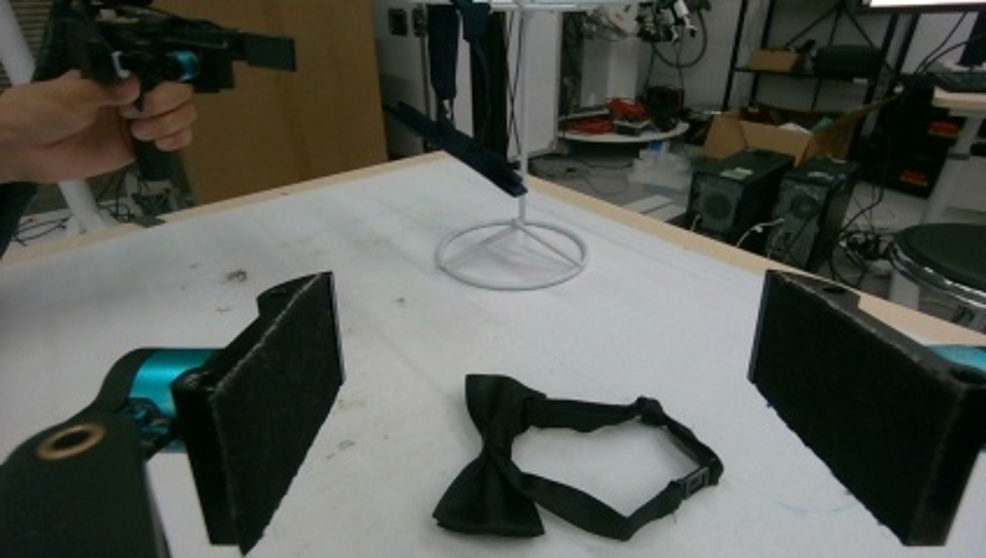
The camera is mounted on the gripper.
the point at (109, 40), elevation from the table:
19.2 centimeters
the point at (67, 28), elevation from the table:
19.8 centimeters
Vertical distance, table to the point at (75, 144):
12.8 centimeters
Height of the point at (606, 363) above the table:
0.0 centimeters
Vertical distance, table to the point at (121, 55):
18.4 centimeters
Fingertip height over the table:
14.8 centimeters
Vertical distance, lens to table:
21.0 centimeters
